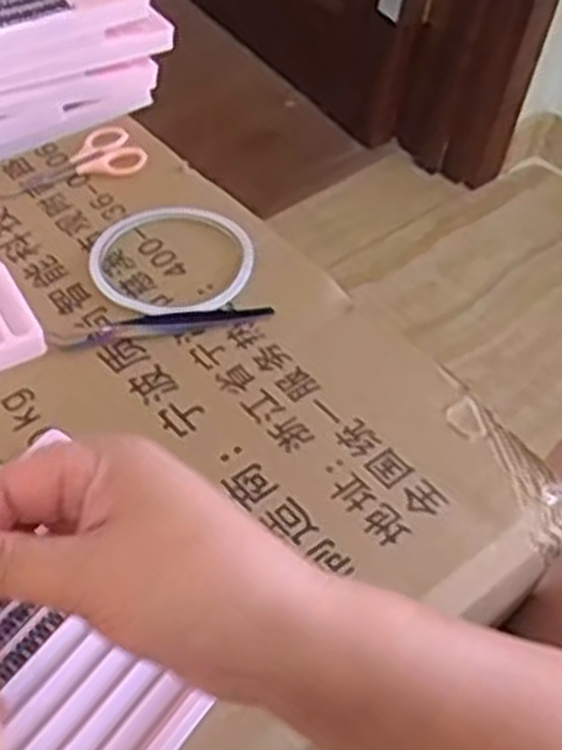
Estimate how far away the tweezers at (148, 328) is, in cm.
52.3
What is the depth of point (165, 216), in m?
0.550
